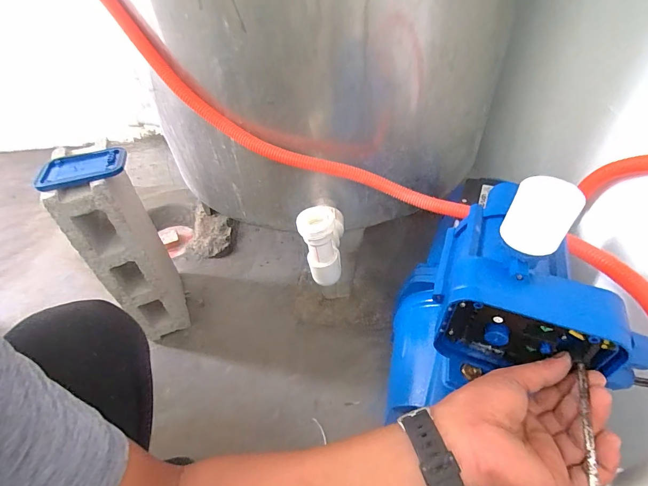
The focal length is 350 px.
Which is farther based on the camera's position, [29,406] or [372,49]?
[372,49]

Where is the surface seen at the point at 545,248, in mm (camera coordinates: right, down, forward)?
(174, 4, 272)

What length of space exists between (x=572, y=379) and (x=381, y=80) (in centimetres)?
40.3

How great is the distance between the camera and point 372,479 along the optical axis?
10.00 inches

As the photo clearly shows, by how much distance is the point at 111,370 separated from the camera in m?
0.380

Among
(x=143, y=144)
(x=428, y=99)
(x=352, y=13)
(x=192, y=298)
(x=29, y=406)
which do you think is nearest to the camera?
(x=29, y=406)

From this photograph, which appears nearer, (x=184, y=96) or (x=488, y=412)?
(x=488, y=412)

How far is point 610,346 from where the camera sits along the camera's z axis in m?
0.267

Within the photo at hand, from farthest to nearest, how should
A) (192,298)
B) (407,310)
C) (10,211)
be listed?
(10,211)
(192,298)
(407,310)

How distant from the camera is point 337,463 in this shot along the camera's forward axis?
0.878ft

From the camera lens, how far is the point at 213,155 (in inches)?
24.97

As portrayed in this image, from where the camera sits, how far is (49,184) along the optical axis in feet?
1.824

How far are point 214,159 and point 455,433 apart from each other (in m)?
0.569

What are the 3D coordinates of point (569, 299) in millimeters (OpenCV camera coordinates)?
(191, 44, 269)

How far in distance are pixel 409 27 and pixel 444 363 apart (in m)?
0.412

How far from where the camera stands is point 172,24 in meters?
0.494

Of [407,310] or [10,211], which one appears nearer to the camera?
[407,310]

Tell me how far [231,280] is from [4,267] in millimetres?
773

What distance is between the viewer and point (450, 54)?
1.581 ft

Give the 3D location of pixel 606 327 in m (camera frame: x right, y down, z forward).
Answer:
(0.205, 0.061, 0.251)

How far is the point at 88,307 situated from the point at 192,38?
1.262 feet

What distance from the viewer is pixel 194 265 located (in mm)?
1003

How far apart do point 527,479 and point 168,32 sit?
0.653m
